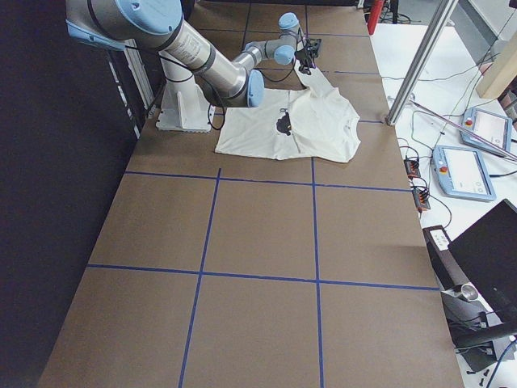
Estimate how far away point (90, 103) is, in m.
1.039
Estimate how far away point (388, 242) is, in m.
1.087
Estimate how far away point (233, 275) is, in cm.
101.8
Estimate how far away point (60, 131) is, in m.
0.905
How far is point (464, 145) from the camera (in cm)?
149.9
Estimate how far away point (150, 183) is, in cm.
123.7
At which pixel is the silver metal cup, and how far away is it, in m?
(467, 292), 1.068 m
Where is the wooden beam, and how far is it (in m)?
(502, 71), 1.586 m
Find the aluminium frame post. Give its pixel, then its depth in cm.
(439, 25), 104.4 cm
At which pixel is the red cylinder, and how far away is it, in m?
(372, 21), 2.032 m
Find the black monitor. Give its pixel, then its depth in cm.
(485, 252), 87.5 cm
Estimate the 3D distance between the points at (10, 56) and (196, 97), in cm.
73.7
